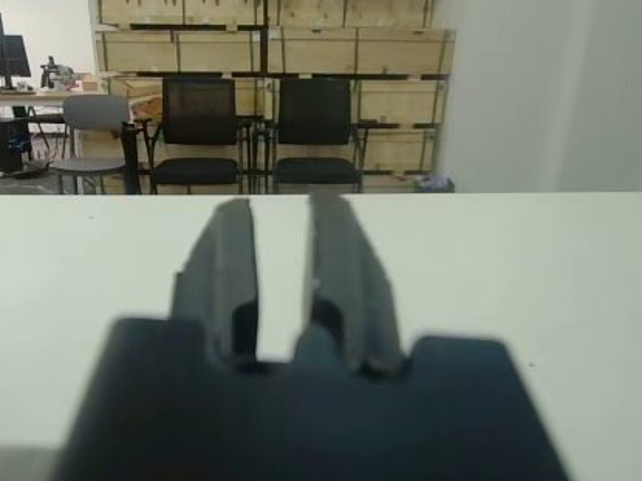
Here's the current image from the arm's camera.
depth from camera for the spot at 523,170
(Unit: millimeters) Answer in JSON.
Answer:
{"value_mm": 2751}
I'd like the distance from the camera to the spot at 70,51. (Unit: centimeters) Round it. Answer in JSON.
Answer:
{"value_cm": 351}
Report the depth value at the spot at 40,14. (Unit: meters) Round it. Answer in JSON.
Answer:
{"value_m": 3.42}
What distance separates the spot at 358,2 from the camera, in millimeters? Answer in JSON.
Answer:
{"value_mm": 2584}
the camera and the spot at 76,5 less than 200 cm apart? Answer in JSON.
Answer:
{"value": false}
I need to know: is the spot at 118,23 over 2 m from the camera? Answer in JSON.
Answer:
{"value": true}
